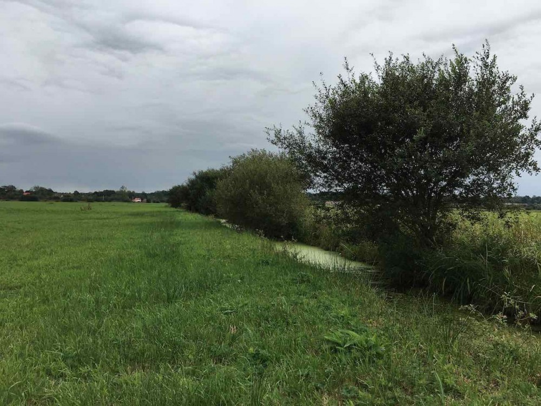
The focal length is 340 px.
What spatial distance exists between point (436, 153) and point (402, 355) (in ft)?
20.6

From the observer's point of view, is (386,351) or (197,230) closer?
(386,351)

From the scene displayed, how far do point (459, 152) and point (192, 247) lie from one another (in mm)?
8521

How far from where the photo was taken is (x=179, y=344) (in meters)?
3.97

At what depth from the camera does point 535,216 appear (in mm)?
9414

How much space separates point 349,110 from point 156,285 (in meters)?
6.55

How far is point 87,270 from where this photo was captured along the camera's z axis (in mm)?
8422

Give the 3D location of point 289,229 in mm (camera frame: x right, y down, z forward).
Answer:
(1075, 1511, 19844)

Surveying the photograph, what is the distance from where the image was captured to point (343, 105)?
9570 millimetres

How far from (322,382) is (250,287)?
336 cm

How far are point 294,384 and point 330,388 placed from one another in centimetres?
32

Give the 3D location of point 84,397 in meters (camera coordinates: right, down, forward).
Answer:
(-1.60, 1.67, 2.96)

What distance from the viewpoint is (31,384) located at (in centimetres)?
326

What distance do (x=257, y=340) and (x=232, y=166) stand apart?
927 inches

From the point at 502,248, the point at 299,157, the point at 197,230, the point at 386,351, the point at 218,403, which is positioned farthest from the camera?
the point at 197,230

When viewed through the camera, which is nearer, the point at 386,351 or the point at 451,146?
the point at 386,351

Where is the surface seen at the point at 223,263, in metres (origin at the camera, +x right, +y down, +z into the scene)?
(-1.21, 1.55, 8.84)

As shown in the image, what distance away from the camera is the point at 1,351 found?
4043 millimetres

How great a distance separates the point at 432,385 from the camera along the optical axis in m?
2.99

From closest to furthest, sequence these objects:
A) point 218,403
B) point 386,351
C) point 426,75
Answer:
point 218,403, point 386,351, point 426,75

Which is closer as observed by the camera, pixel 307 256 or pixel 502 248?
pixel 502 248

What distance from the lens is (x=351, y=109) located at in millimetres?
9328

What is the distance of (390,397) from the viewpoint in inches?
111
